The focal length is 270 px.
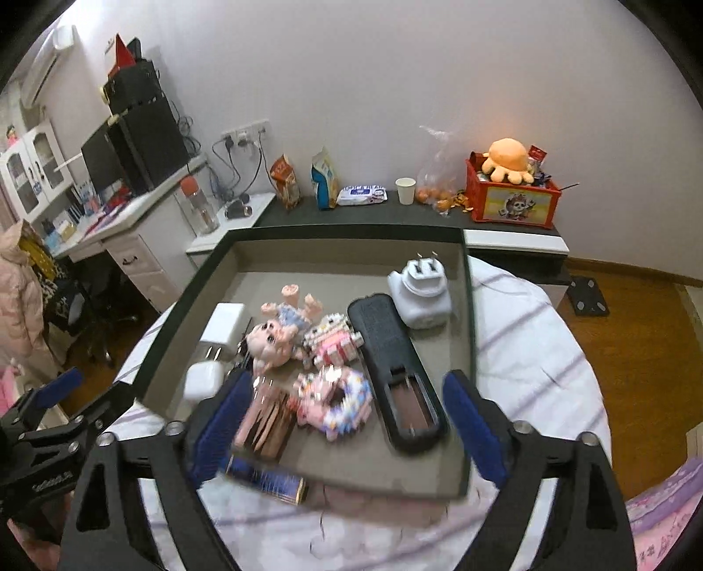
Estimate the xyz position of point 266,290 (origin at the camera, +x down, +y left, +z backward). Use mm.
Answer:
(-13, 94, -313)

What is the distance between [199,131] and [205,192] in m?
0.311

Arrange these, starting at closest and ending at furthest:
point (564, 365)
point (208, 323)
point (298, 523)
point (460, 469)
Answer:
point (460, 469), point (298, 523), point (564, 365), point (208, 323)

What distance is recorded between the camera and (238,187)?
1.149 metres

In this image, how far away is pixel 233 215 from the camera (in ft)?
3.433

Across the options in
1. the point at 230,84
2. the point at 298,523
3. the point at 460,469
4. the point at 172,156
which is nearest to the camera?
the point at 460,469

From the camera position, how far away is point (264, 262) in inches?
13.33

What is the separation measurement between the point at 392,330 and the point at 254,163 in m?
1.121

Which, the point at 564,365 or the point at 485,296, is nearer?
the point at 564,365

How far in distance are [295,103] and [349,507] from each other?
1.149 m

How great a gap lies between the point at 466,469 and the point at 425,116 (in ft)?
3.398

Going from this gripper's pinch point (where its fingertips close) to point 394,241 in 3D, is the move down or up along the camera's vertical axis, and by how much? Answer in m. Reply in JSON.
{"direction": "up", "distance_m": 0.099}

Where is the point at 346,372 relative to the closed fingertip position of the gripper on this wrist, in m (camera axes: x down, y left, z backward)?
(0.018, 0.001, -0.075)

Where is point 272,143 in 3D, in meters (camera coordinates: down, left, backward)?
(-0.663, 0.310, -0.971)

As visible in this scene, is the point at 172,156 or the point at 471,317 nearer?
the point at 471,317

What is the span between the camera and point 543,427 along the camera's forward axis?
15.9 centimetres

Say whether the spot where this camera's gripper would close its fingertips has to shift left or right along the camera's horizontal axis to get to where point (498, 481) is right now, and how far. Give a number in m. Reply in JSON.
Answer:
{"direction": "right", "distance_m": 0.044}

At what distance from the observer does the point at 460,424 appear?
9.0 cm

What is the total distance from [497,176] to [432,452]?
870 mm

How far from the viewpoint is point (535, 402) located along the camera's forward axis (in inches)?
6.85

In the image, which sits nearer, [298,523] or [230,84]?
[298,523]

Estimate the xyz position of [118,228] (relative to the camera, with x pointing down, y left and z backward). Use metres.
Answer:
(-0.269, 0.842, -0.713)

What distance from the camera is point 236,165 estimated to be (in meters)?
1.056

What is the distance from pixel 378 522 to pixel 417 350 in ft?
0.485

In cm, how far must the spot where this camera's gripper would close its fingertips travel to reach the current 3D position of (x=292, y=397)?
8.4

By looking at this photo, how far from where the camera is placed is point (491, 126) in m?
0.743

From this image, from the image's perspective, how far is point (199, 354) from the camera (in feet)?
0.878
